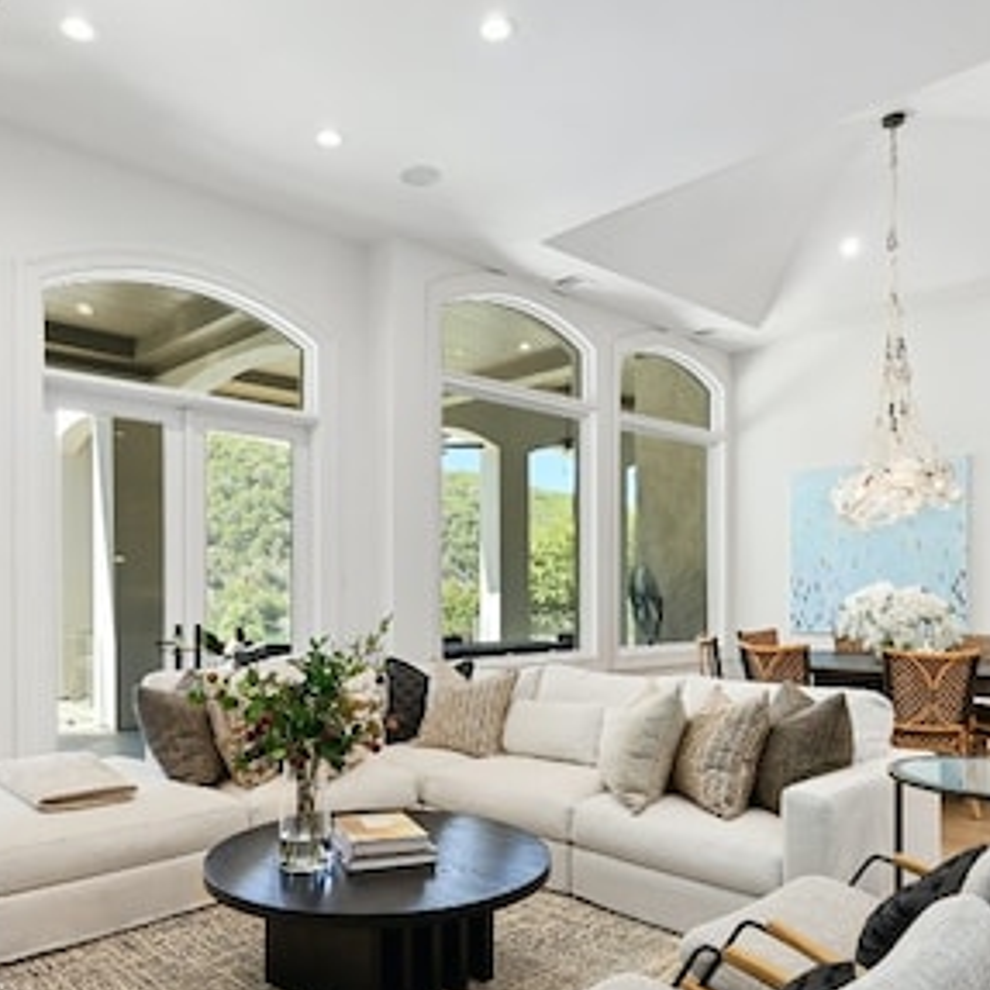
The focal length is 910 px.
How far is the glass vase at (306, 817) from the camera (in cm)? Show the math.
Endpoints: (305, 761), (304, 876)
Actual size ≈ 36.9 cm
Size in the image = sqrt((305 - 304)^2 + (876 - 761)^2) = 115 px
Distance from the camera = focal length * actual size / size in the image = 910 * 36.9 / 115 = 292.0 cm
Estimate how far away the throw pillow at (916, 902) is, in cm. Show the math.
Endpoints: (854, 962), (988, 846)
Actual size ≈ 33.5 cm
Size in the image = sqrt((988 - 854)^2 + (962 - 846)^2) = 177 px
Distance from the camera = focal length * actual size / size in the image = 910 * 33.5 / 177 = 172.2 cm
